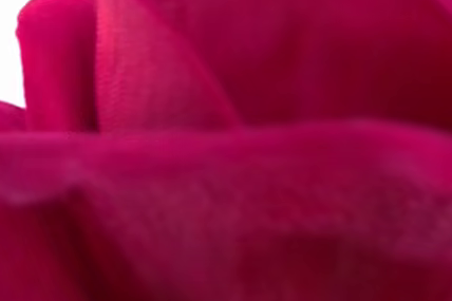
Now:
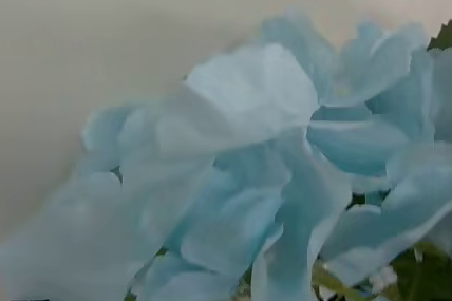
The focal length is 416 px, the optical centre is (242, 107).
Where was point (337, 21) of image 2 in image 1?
out of view
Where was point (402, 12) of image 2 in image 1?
out of view
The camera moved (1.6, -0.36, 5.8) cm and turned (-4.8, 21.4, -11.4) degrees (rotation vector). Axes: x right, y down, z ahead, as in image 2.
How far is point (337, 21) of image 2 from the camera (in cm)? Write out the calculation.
In image 1: out of view, so can't triangulate
Depth ≈ 19.5 cm
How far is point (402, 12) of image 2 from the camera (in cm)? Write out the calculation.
In image 1: out of view, so can't triangulate
Depth ≈ 21.7 cm
